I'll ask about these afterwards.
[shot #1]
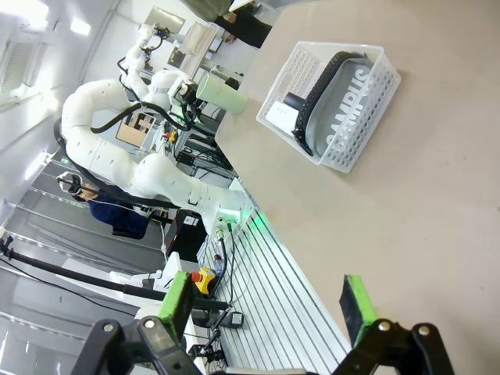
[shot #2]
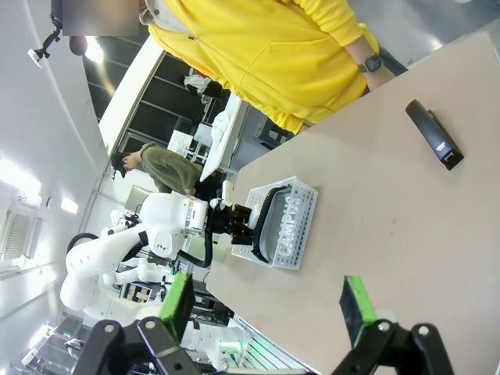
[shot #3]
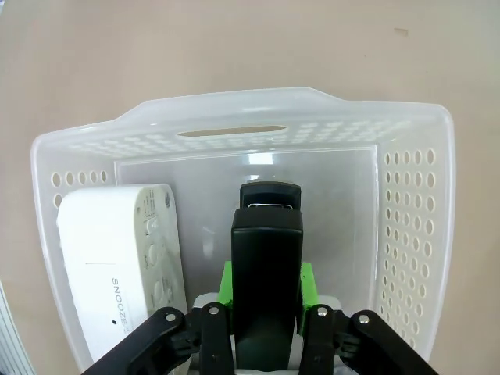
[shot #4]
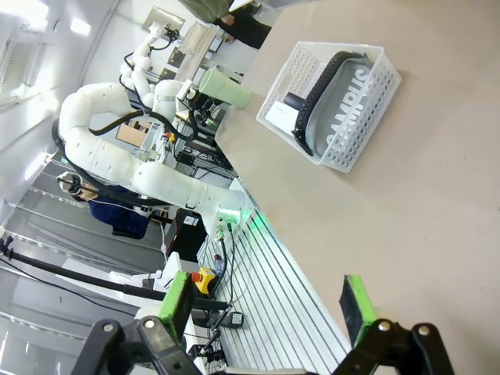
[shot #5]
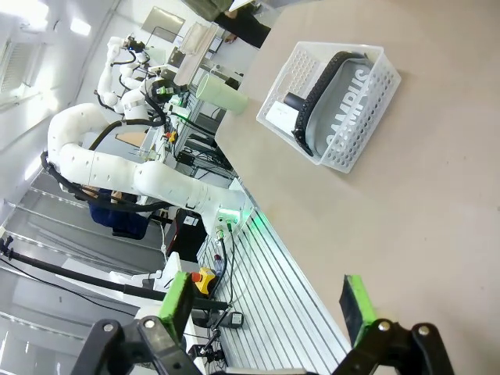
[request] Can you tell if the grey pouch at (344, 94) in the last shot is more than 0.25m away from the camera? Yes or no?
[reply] yes
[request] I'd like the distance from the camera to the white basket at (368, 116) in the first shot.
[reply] I'd estimate 0.420m.
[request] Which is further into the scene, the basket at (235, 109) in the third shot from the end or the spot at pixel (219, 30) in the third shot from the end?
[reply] The spot at pixel (219, 30) in the third shot from the end is further.
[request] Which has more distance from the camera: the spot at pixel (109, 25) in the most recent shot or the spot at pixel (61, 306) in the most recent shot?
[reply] The spot at pixel (109, 25) in the most recent shot is more distant.
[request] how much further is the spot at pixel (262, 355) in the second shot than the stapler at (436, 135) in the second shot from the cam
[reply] 0.524m more distance.
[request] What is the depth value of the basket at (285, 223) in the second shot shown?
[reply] It's 0.634m away.
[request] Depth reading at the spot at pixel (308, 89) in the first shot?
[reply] I'd estimate 0.637m.
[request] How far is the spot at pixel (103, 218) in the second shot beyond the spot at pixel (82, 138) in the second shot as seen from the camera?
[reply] Around 1.277m deeper.
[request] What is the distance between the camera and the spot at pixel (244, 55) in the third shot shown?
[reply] Roughly 0.189m from the viewpoint.
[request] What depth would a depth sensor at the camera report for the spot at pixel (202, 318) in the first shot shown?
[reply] It's about 0.912m away.
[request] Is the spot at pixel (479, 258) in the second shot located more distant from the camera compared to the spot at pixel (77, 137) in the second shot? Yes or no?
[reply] no
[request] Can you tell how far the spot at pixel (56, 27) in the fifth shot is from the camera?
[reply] It's about 2.154m away.
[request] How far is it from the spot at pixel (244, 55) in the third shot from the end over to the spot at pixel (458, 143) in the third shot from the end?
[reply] I get 0.184m.
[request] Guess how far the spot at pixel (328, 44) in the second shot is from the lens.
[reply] Estimated at 0.614m.
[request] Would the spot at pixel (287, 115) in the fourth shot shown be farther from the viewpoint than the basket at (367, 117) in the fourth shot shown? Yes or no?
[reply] yes
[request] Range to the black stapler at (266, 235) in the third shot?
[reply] It's roughly 0.105m from the lens.
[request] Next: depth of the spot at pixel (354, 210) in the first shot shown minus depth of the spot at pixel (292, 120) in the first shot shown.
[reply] My estimate is -0.097m.
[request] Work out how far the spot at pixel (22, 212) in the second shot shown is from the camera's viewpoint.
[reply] 2.194m, roughly.
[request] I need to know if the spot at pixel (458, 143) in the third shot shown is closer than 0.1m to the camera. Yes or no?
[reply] no
